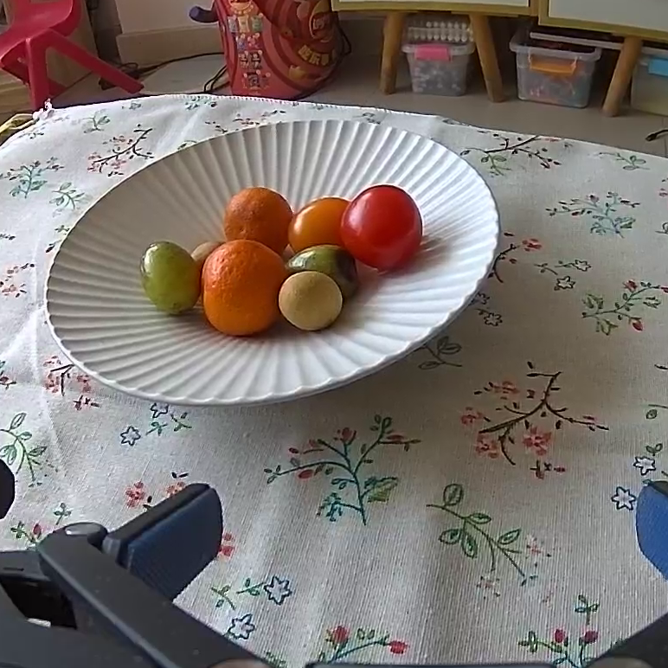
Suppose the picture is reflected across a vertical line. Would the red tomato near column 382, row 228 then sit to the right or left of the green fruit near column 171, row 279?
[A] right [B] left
[B] left
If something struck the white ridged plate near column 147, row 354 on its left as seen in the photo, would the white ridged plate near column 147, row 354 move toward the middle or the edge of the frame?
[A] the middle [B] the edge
[A] the middle
